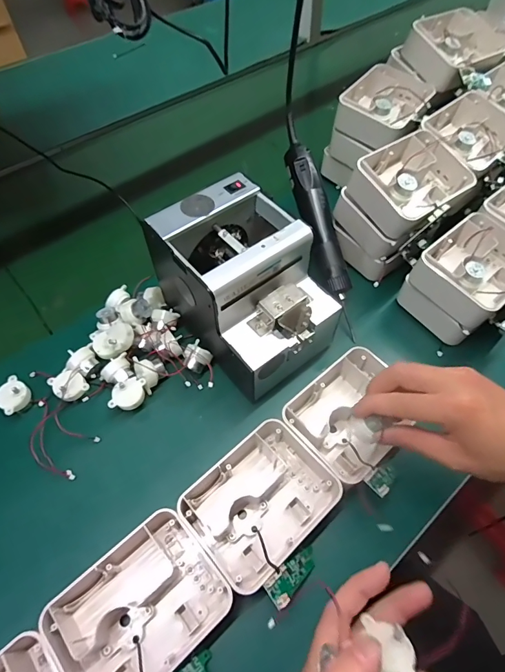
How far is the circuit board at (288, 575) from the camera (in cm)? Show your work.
Edge pixels: (312, 555), (270, 600)
Real span ≈ 5.3 cm
Apparent span = √((312 − 270)² + (600 − 555)²) = 62 px
Focal length ≈ 390 px
Depth = focal length × real span ÷ apparent span = 390 × 5.3 ÷ 62 = 33.3 cm
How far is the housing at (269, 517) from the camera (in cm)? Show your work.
Edge pixels: (312, 451), (209, 554)
Real span ≈ 13.8 cm
Apparent span = √((312 − 209)² + (554 − 451)²) = 146 px
Depth = focal length × real span ÷ apparent span = 390 × 13.8 ÷ 146 = 36.9 cm
